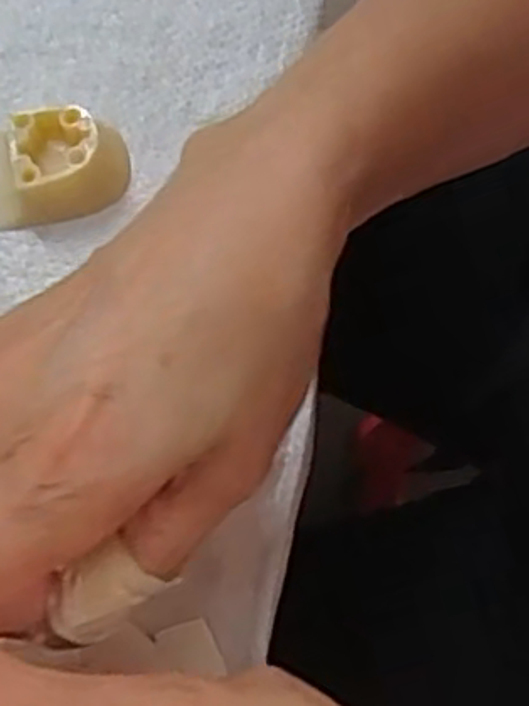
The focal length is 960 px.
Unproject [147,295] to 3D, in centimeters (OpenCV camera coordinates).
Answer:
(-2.5, -1.3, 20.5)

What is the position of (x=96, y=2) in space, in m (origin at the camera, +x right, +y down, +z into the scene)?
(-0.062, -0.131, 0.347)

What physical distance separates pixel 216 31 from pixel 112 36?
3.8cm

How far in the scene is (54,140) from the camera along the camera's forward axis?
0.32 metres

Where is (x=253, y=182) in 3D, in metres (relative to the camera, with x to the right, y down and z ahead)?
(-0.003, -0.039, 0.217)

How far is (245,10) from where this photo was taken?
1.149 feet

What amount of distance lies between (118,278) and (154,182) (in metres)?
0.12

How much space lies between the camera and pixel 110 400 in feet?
0.63

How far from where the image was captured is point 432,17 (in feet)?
0.80

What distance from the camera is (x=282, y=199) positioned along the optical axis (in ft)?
0.70

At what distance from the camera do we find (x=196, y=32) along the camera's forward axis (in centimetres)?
34.4

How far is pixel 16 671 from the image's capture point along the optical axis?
178 mm

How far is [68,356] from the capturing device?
199 mm

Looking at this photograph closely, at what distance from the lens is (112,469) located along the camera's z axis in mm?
188
